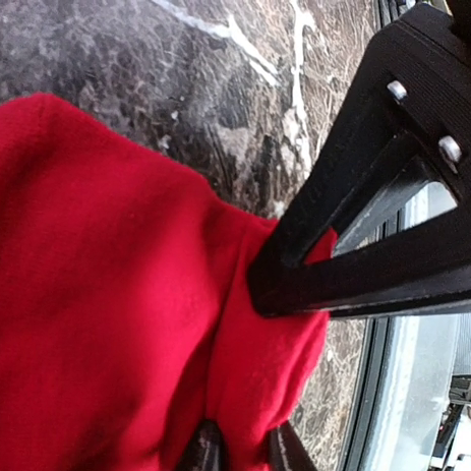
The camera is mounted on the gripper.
Along the hand's up/down axis, how far is the bright red fabric sock from the gripper's pointing line?
Answer:
Up: 1.6 in.
Would you say the bright red fabric sock is left or right of the gripper?
Answer:
Left.
